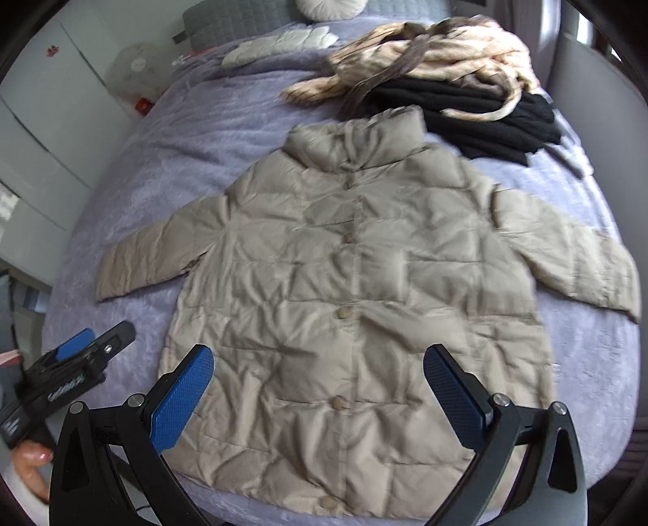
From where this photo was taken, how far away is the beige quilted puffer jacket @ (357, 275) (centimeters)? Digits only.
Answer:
30.5
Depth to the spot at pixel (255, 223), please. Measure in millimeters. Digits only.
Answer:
367
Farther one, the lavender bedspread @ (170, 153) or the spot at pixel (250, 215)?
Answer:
lavender bedspread @ (170, 153)
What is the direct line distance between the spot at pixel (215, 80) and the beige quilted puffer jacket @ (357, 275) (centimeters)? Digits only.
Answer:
122.2
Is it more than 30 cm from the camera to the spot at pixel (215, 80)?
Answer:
Yes
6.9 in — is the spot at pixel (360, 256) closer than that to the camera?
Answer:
No
